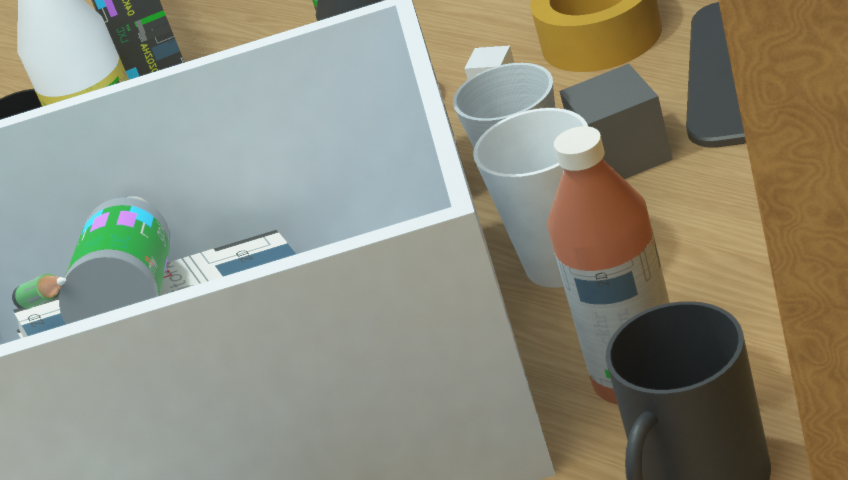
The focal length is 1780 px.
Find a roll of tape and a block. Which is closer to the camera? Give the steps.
Roll of tape: pixel (595, 32), depth ≈ 155.2 cm
Block: pixel (622, 119), depth ≈ 140.1 cm
Comparison: 140.1 < 155.2
Closer to the camera: block
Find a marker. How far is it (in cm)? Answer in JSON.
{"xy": [37, 291], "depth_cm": 118.2}
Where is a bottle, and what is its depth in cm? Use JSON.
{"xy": [116, 259], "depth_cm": 116.9}
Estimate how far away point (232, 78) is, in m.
1.309
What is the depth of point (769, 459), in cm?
113.0
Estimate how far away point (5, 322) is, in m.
1.400
